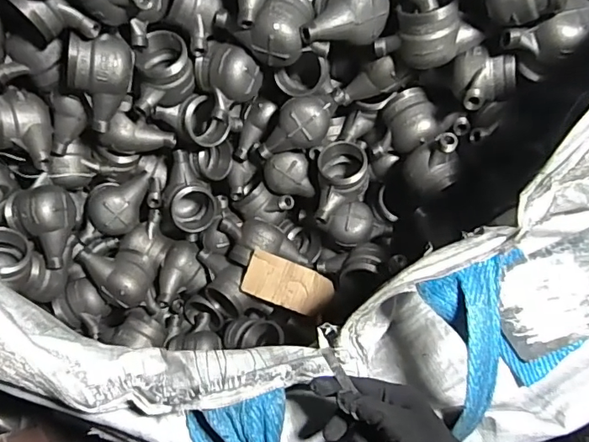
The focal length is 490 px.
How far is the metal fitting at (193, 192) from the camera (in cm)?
86.8
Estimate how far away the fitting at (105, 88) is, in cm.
69.7
